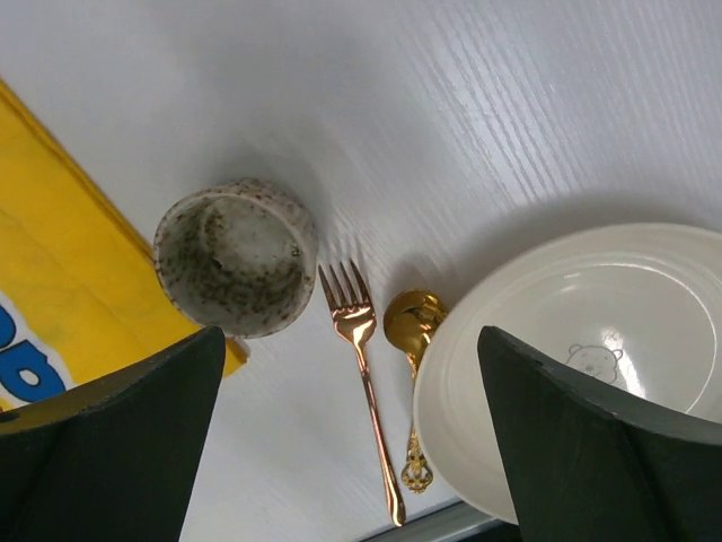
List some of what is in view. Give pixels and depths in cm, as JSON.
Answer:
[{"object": "white plate", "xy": [587, 361], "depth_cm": 24.8}, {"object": "rose-gold fork", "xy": [363, 384], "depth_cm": 25.7}, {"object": "gold spoon", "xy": [412, 321], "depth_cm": 22.3}]

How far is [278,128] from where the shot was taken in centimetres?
20.1

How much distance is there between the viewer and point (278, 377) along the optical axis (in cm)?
26.0

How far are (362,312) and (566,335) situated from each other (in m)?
0.113

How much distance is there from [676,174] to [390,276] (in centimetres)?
14.2

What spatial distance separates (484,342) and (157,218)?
0.170m

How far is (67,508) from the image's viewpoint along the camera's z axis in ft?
0.226

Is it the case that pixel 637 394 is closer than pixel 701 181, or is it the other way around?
pixel 701 181

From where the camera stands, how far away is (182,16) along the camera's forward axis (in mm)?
184

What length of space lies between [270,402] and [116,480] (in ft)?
0.622

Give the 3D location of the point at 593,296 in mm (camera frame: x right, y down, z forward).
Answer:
(121, 11, 229)

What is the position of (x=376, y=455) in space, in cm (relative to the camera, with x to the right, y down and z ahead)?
(1.0, 11.6, 28.4)

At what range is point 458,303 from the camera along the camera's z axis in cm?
21.6

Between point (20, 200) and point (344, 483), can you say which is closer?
point (20, 200)

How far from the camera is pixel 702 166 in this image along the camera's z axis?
0.661 feet

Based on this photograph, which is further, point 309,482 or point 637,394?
point 309,482

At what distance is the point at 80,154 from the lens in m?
0.209

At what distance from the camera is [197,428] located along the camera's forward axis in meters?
0.124
